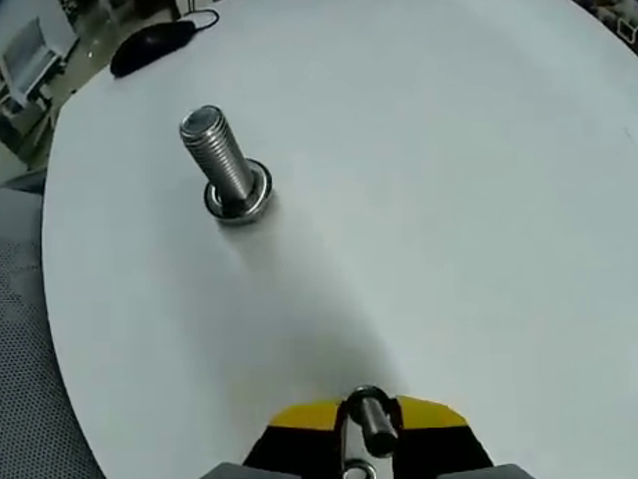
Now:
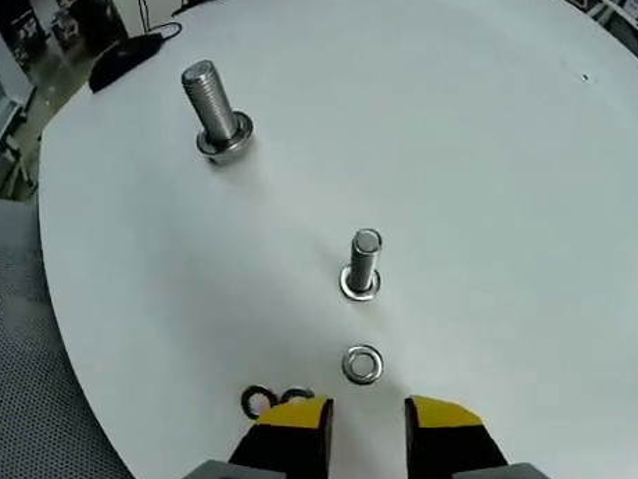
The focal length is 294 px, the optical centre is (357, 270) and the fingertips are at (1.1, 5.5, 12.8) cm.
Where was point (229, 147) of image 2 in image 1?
[241, 212]
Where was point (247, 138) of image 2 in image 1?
[264, 198]
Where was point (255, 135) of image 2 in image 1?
[276, 190]
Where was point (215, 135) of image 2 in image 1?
[226, 193]
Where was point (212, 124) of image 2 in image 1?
[222, 180]
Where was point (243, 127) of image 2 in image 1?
[260, 182]
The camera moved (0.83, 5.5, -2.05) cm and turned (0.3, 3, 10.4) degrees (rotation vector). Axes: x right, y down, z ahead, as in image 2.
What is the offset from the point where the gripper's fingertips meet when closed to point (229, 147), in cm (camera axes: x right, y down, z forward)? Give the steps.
In image 1: (241, 212)
Lens distortion: too large to triangulate
Depth by eye ≈ 15.0 cm
Right of the camera ≈ -7.5 cm
Down from the camera ≈ -7.2 cm
Offset = (right, down, depth) - fingertips = (-7.5, -7.2, 15.0) - (1.1, 5.5, 12.8) = (-8.6, -12.7, 2.2) cm
Between the fingers? no
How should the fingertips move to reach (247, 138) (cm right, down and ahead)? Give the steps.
In image 1: (264, 198)
Lens distortion: too large to triangulate
Depth by eye ≈ 15.4 cm
Right of the camera ≈ -6.6 cm
Down from the camera ≈ -7.9 cm
Offset = (right, down, depth) - fingertips = (-6.6, -7.9, 15.4) - (1.1, 5.5, 12.8) = (-7.7, -13.4, 2.6) cm
Between the fingers? no
